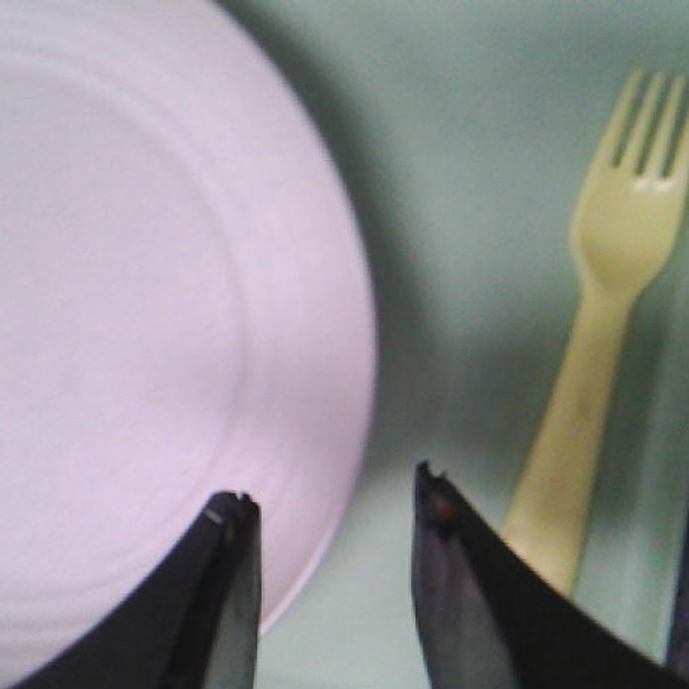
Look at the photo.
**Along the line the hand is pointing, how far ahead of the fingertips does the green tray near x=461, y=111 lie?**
~11.6 centimeters

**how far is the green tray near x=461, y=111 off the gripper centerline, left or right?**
3.6 centimeters right

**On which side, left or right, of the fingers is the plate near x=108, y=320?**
left

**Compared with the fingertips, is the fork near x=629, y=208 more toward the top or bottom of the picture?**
top

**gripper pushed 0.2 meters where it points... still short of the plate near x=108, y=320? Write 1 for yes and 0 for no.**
0

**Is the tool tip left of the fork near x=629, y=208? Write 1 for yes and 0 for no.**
1

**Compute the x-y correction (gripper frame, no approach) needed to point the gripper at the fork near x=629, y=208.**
8.0 centimeters right, then 3.4 centimeters up

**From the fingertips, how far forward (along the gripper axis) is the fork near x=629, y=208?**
~10.2 centimeters

